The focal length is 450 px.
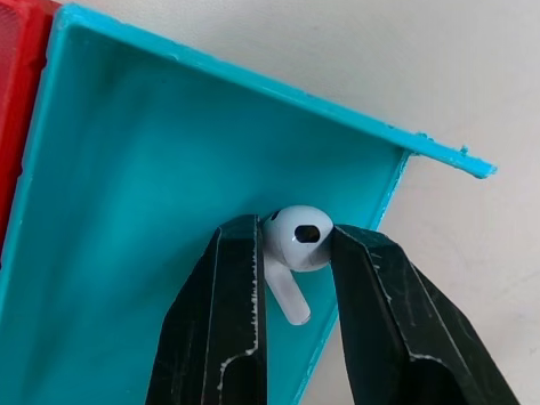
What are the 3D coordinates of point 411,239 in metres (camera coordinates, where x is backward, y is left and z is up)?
(-0.117, -0.037, -0.010)

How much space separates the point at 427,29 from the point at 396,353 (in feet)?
0.251

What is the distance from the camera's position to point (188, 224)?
103 mm

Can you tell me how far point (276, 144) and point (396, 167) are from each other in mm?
30

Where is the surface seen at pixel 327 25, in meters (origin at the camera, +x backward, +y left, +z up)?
(-0.100, -0.013, 0.039)

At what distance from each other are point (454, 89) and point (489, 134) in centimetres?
1.5

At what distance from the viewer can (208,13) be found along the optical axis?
9.6cm

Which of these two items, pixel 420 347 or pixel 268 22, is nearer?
pixel 420 347

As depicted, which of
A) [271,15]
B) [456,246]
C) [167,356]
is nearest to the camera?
[167,356]

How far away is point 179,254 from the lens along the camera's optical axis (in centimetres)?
10.6

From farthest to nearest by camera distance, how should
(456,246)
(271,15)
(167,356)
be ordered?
(456,246) > (271,15) > (167,356)

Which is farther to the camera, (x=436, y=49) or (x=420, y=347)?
(x=436, y=49)

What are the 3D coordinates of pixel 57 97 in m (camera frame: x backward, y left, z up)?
(-0.071, 0.034, 0.017)

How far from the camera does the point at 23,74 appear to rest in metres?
0.066

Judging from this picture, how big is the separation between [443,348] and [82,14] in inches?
2.68

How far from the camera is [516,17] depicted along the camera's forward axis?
10.7cm

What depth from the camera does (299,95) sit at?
0.072 metres

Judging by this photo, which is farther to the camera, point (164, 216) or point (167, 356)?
point (164, 216)

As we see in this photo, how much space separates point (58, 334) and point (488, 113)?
0.117 meters

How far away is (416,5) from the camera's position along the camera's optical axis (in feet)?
0.336

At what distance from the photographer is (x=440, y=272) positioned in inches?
4.84

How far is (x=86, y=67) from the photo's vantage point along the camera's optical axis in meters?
0.080
